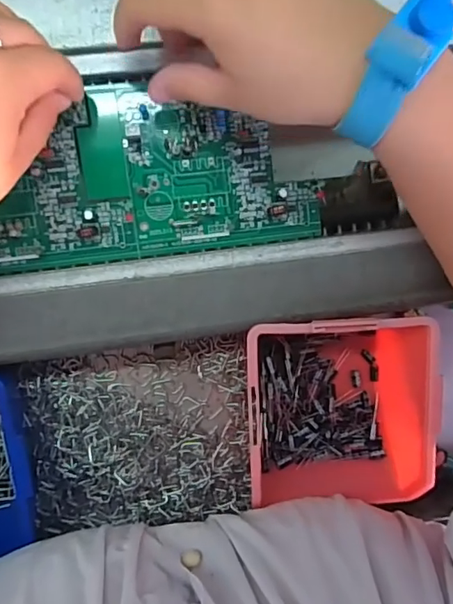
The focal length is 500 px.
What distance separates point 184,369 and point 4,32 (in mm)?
221

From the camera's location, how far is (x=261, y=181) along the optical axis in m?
0.302

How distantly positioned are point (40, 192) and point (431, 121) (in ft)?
0.686

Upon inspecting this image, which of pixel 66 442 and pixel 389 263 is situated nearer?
pixel 389 263

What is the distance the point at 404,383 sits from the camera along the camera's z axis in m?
0.334

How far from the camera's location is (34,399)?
348mm

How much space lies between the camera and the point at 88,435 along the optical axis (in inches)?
13.78

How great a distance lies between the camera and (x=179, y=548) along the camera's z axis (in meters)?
0.268

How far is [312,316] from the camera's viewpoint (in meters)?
0.303

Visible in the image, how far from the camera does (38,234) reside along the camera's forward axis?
0.292m

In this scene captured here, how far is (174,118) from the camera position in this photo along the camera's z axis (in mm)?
294

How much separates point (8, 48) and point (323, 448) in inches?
11.80

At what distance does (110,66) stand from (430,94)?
166 millimetres

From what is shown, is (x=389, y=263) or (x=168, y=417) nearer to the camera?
(x=389, y=263)

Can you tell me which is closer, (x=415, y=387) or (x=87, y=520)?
(x=415, y=387)

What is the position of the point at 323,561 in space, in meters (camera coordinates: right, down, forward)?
(0.049, 0.130, 0.243)

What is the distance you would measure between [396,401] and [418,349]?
49 mm

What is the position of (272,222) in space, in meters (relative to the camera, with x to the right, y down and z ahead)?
(0.028, -0.047, 0.305)

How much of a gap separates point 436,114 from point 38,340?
23.8 centimetres

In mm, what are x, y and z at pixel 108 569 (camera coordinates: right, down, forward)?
(-60, 136, 249)

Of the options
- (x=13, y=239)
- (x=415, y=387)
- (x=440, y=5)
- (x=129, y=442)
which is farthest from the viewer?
(x=129, y=442)

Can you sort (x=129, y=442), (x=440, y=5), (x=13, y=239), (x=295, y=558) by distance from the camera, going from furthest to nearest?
(x=129, y=442), (x=13, y=239), (x=295, y=558), (x=440, y=5)

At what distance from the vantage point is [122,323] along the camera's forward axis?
291 mm
